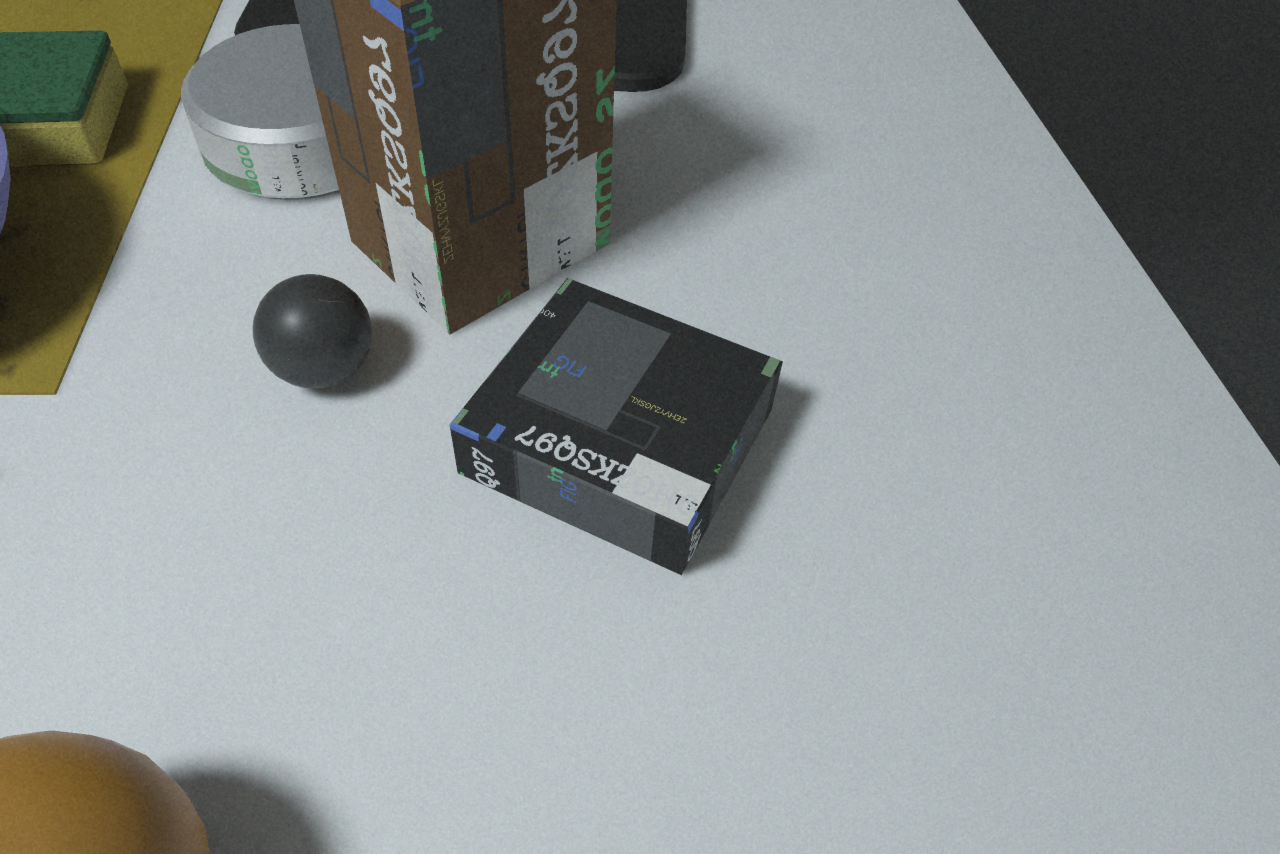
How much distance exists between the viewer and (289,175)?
40.8 cm

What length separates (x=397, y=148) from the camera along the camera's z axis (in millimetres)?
326

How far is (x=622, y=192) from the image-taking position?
436 millimetres

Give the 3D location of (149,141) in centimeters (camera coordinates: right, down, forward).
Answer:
(-21.6, -12.6, 44.0)

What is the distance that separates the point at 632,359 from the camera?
0.338m

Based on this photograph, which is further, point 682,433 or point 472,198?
point 472,198

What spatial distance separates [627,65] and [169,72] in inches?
8.52

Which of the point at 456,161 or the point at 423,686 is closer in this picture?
the point at 423,686

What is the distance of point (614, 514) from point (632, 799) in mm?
83

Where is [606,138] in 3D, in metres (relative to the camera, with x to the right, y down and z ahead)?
(-0.012, -0.107, 0.371)

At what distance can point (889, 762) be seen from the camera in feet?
0.936

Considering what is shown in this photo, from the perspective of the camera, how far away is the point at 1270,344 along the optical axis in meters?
1.530

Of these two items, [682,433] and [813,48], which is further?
[813,48]

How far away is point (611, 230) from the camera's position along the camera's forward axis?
1.378ft

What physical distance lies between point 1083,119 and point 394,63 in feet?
6.166

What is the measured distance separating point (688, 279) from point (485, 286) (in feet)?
0.272

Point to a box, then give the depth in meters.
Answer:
(617, 422), 0.321 meters

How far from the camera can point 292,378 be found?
1.116ft
